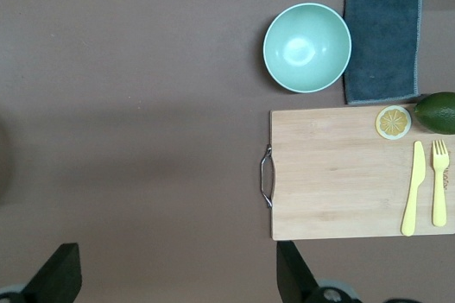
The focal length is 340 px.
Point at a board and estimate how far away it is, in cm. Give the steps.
Position in the image: (365, 173)
Endpoints: (365, 106), (369, 236)
Size in the image = √((369 - 365)² + (236 - 106)²) = 130 px
Actual size ≈ 23.7 cm
Distance from the camera = focal length × actual size / size in the image = 340 × 23.7 / 130 = 62.0 cm
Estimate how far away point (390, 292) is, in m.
0.622
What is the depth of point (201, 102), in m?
0.573
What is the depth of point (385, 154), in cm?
57.1
